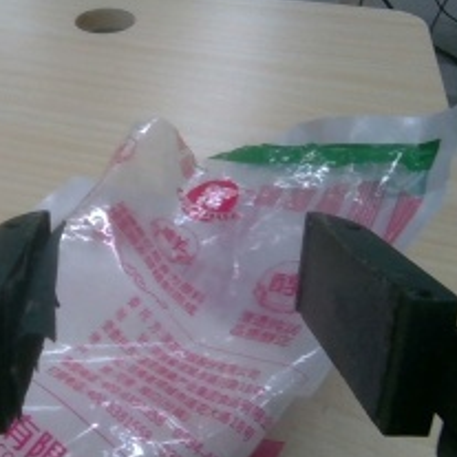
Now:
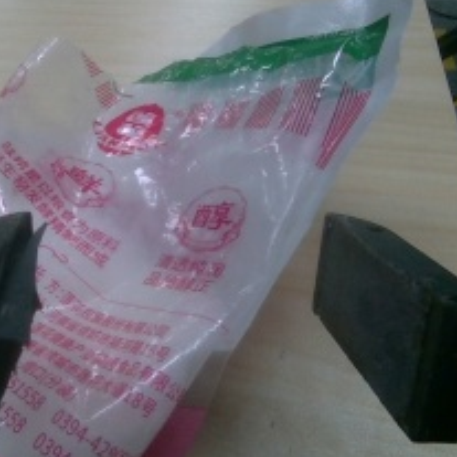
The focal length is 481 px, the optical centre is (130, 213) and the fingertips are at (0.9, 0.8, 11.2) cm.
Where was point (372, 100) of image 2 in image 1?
[423, 206]
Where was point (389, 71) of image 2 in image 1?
[439, 185]
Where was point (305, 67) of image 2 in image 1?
[366, 169]
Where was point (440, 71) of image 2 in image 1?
out of view
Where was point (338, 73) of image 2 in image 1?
[394, 179]
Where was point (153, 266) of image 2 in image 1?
[237, 320]
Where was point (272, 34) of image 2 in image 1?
[336, 136]
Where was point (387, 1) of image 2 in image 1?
[439, 127]
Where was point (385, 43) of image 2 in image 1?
[436, 160]
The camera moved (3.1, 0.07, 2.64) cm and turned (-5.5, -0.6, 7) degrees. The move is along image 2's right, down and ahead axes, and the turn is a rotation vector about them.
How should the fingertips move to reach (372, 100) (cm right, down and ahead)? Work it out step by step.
In image 1: (423, 206)
Lens distortion: small
Without the rotation = (423, 206) rotated by (5.5, 0.6, -7) degrees = (427, 123)
Disparity in x = 427 - 372 = 55 px
Pixels from centre = 427 - 130 = 297 px
Depth = (focal length · move right - pixels from centre · move ahead) / disparity = (481 · 3.1 - 297 · 2.64) / 55 = (1491.1 - 784.08) / 55 = 707.02 / 55 = 12.9 cm
Right of the camera = (x - centre x) · depth / focal length = (372 - 130) · 12.9 / 481 = 6.5 cm
Down from the camera = (y - centre y) · depth / focal length = (100 - 213) · 12.9 / 481 = -3.0 cm
Offset = (right, down, depth) - fingertips = (6.5, -3.0, 12.9) - (0.9, 0.8, 11.2) = (5.6, -3.8, 1.7) cm
Between the fingers? no
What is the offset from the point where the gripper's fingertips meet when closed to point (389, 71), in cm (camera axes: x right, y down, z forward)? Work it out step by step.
In image 1: (439, 185)
Lens distortion: small
Without the rotation = (439, 185) rotated by (5.5, 0.6, -7) degrees = (442, 99)
Disparity in x = 442 - 389 = 53 px
Pixels from centre = 442 - 130 = 312 px
Depth = (focal length · move right - pixels from centre · move ahead) / disparity = (481 · 3.1 - 312 · 2.64) / 53 = (1491.1 - 823.68) / 53 = 667.42 / 53 = 12.6 cm
Right of the camera = (x - centre x) · depth / focal length = (389 - 130) · 12.6 / 481 = 6.8 cm
Down from the camera = (y - centre y) · depth / focal length = (71 - 213) · 12.6 / 481 = -3.7 cm
Offset = (right, down, depth) - fingertips = (6.8, -3.7, 12.6) - (0.9, 0.8, 11.2) = (5.9, -4.5, 1.4) cm
Between the fingers? no
